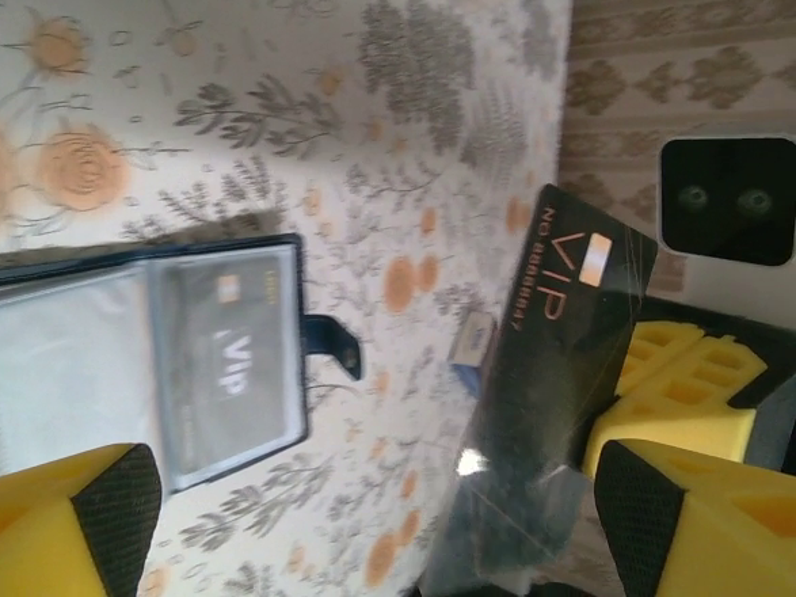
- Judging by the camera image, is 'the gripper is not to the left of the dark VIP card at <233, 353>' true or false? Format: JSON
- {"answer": "true"}
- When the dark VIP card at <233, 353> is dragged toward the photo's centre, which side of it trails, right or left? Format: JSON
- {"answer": "left"}
